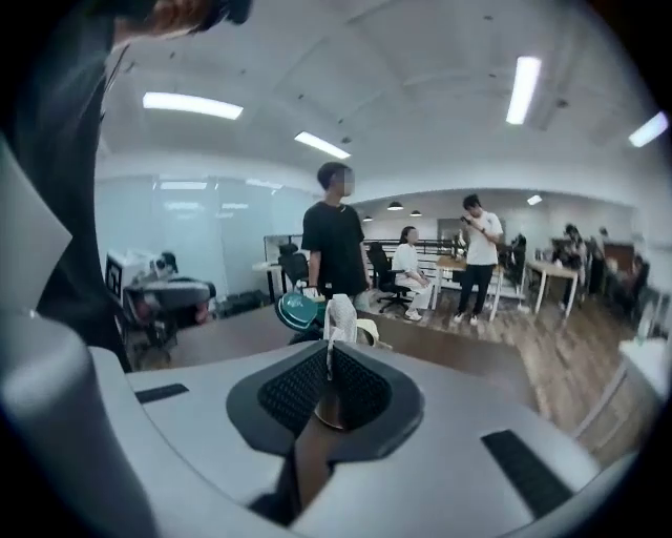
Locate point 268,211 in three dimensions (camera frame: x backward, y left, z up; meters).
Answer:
(-3.176, 1.411, 1.148)

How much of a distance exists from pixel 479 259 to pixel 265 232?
12.204 feet

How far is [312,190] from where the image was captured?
4.016 m

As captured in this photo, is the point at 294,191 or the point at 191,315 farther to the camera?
the point at 294,191

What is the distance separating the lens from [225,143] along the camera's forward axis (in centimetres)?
222.6

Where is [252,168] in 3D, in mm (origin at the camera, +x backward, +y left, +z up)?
(-2767, 1678, 1991)

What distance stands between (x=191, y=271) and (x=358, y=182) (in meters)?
4.480

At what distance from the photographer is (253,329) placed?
669 millimetres

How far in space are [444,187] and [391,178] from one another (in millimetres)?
1339

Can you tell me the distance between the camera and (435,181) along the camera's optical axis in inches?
117.27

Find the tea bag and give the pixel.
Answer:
[340,317]

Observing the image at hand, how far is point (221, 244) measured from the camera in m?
2.525

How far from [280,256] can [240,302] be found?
1292mm

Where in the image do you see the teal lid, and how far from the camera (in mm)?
(301, 309), 304 mm

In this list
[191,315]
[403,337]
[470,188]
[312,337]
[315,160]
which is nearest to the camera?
[191,315]

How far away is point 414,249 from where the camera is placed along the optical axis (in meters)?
2.138

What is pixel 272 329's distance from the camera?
0.680m

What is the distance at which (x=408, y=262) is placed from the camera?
6.696 ft
